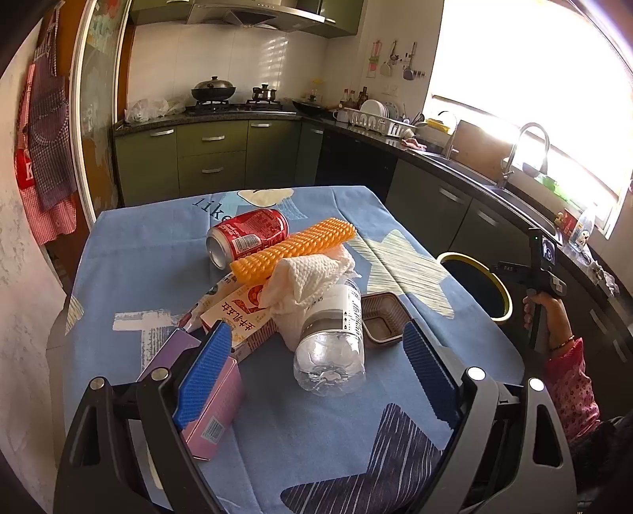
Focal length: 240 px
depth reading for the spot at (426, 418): 19.7 cm
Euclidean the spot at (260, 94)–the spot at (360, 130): 84.9 cm
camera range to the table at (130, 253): 30.8 cm
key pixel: Key not visible
